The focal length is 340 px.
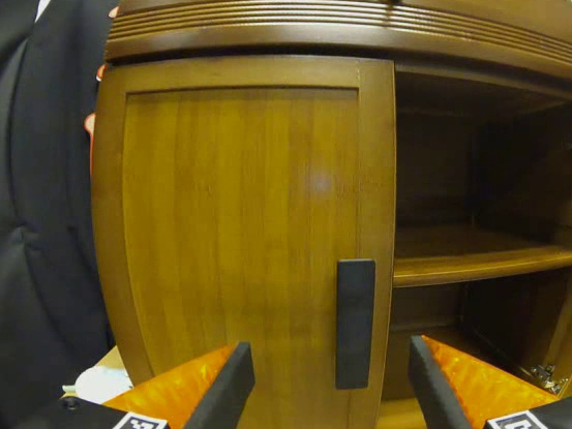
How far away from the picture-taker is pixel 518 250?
34.4cm

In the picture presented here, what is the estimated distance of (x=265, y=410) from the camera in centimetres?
31.3

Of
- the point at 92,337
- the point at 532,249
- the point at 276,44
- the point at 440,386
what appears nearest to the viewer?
the point at 440,386

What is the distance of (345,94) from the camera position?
0.26m

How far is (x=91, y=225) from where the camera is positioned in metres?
0.83

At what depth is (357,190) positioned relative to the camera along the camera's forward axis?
27.8 cm

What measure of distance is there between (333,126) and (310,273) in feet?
0.48

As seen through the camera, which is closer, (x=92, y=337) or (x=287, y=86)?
(x=287, y=86)

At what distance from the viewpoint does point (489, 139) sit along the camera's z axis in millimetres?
516

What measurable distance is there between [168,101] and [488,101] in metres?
0.39

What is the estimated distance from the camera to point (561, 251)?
31.0 cm

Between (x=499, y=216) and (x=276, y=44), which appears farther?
(x=499, y=216)

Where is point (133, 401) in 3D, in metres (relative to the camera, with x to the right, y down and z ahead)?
(-0.057, 0.076, 0.091)

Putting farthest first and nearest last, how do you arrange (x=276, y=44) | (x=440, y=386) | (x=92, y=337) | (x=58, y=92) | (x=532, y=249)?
1. (x=92, y=337)
2. (x=58, y=92)
3. (x=532, y=249)
4. (x=276, y=44)
5. (x=440, y=386)

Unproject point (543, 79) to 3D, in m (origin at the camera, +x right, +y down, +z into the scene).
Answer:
(0.270, -0.163, 0.245)

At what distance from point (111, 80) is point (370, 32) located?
0.810 ft

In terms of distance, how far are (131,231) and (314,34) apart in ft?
0.84

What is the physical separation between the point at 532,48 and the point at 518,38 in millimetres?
19

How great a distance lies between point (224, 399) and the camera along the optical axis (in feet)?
0.36

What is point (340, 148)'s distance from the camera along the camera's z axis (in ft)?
0.89

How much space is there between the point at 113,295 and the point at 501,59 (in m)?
0.47

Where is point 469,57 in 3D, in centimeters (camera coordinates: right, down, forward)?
(16.9, -16.8, 24.3)

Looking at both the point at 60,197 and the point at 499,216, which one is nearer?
the point at 499,216
